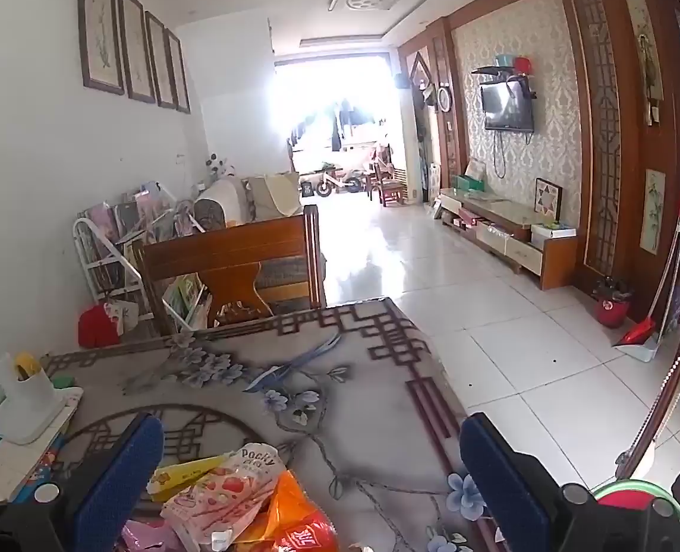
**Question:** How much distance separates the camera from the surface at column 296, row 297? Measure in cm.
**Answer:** Around 225.8 cm.

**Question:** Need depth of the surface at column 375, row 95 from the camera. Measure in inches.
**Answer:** Around 197.2 in.

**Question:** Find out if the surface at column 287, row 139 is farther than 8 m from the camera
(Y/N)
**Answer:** N.

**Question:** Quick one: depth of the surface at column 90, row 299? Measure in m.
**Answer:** Around 1.036 m.

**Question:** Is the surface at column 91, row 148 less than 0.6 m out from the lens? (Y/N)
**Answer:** N.

